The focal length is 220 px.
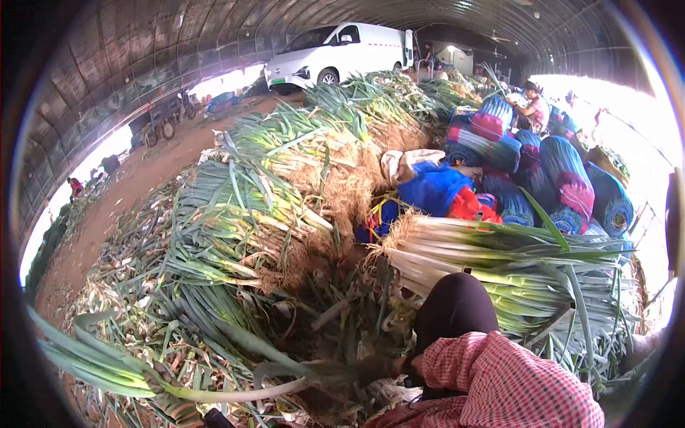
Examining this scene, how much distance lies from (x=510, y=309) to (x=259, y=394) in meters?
0.69

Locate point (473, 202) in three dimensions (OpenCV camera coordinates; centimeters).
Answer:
(56.2, -8.2, 88.2)

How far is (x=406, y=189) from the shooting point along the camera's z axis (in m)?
1.15

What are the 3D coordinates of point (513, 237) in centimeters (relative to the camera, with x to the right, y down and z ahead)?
(51.8, 5.2, 54.7)

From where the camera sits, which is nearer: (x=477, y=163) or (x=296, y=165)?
(x=296, y=165)

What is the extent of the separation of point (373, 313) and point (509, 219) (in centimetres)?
80.5

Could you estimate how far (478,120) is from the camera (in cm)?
116.8

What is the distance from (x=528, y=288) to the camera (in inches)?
17.10

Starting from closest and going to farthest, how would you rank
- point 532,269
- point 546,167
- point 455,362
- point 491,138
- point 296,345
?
point 455,362
point 532,269
point 296,345
point 546,167
point 491,138

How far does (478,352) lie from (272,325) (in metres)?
0.75

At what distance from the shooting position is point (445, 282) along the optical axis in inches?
18.71

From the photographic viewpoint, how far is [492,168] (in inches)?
52.10

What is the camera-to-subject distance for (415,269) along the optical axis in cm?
67.6

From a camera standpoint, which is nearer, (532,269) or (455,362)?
(455,362)

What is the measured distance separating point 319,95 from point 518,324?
1742 millimetres

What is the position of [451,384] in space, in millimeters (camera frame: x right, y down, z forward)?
(186, 299, 283)

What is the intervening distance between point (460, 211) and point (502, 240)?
340 millimetres

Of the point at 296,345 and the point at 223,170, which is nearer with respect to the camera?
the point at 296,345

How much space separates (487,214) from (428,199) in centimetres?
32.4

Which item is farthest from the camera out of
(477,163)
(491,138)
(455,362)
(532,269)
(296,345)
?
(477,163)

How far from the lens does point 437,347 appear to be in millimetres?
363

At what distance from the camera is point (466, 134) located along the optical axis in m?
1.33

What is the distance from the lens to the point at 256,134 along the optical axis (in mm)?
1022
